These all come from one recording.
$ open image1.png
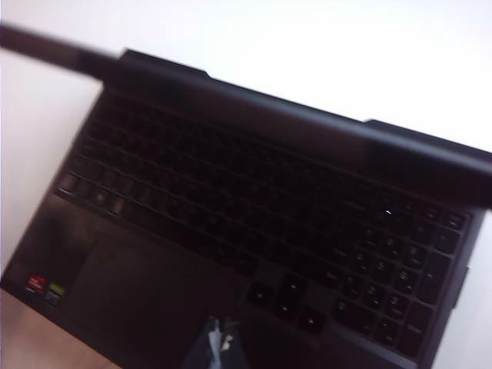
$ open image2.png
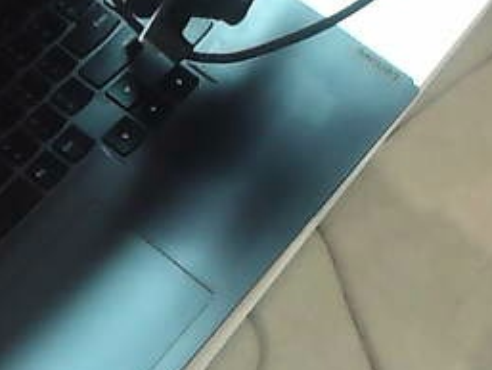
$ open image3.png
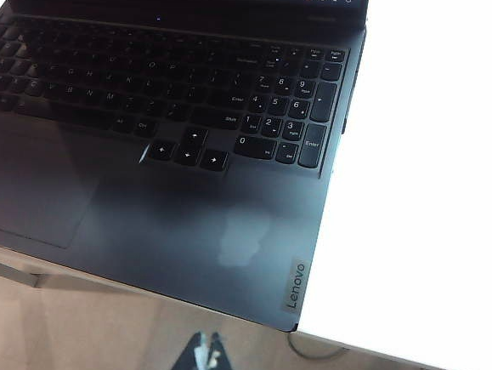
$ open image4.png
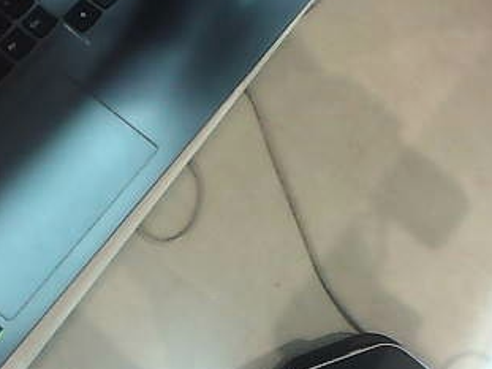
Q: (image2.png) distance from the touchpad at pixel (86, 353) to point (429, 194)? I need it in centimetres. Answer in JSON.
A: {"estimate_cm": 99.1}
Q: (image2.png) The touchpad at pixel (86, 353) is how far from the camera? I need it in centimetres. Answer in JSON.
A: {"estimate_cm": 38.2}
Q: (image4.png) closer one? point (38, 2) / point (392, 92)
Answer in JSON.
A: {"estimate": "point (38, 2)"}
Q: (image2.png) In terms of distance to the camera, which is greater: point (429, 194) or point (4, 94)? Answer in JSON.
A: {"estimate": "point (429, 194)"}
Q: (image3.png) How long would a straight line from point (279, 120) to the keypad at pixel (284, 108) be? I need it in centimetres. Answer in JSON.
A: {"estimate_cm": 1.1}
